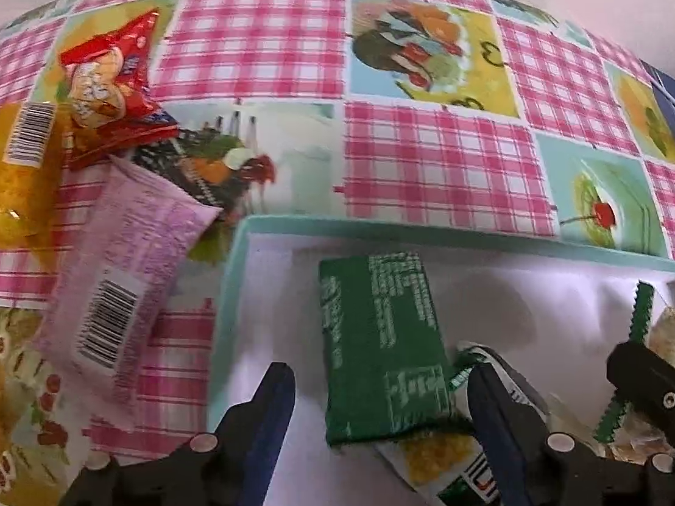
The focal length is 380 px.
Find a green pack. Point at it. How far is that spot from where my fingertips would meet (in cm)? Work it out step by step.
Where the fingertips would meet: at (377, 372), depth ≈ 13.1 cm
Green pack: at (388, 372), depth ≈ 12.0 cm
Ahead = object depth − fingertip depth = 12.0 − 13.1 = -1.1 cm
Right of the fingertips ≈ 0.3 cm
Down from the fingertips ≈ -0.3 cm
Total distance = √(ahead² + right² + down²) = √((-1.1)² + 0.3² + (-0.3)²) = 1.2 cm
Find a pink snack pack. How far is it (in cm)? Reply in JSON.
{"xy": [111, 292], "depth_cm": 11.7}
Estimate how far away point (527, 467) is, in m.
0.069
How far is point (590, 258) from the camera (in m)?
0.177
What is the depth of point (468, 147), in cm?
20.8
